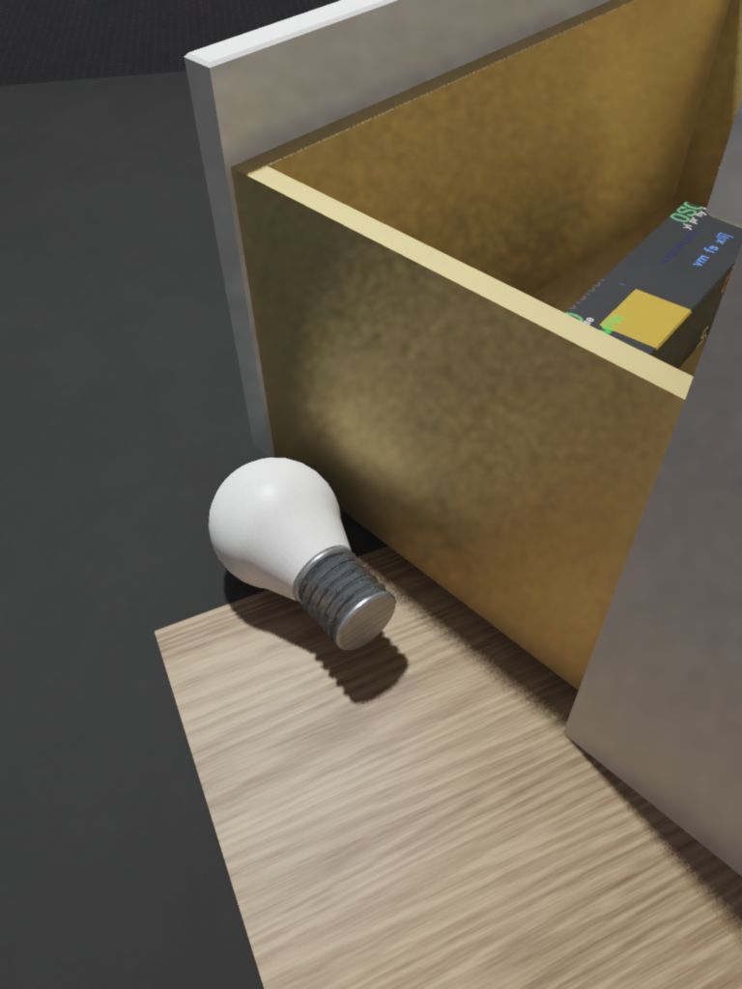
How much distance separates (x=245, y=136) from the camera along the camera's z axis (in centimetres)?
24.4

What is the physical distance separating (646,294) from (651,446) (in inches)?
7.36

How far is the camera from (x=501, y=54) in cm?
30.3

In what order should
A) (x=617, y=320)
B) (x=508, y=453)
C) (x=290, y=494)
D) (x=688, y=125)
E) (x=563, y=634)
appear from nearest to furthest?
(x=508, y=453), (x=563, y=634), (x=290, y=494), (x=617, y=320), (x=688, y=125)

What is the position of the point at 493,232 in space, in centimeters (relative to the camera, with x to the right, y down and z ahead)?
(5.5, -11.7, 35.6)

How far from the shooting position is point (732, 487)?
159 millimetres

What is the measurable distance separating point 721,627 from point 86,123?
0.587 metres

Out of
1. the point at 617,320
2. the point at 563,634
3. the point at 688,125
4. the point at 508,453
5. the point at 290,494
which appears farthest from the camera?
the point at 688,125

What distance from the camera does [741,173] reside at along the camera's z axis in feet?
0.441

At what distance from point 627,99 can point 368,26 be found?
0.179 m

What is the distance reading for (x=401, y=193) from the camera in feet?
0.977

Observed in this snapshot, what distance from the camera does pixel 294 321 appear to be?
26.9 cm

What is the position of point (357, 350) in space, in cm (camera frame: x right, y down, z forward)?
(-0.4, -4.5, 25.1)

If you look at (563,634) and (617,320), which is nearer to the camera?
(563,634)

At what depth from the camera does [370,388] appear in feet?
0.845

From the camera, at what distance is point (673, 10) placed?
0.368 metres

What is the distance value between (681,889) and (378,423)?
0.550 ft

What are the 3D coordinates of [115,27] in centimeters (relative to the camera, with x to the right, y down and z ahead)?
(-78.8, -144.1, 245.5)

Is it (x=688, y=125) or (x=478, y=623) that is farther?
(x=688, y=125)

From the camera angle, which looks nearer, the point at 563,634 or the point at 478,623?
the point at 563,634

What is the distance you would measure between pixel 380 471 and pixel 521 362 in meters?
0.092

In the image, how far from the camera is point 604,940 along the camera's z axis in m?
0.223

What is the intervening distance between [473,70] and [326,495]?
16.6cm
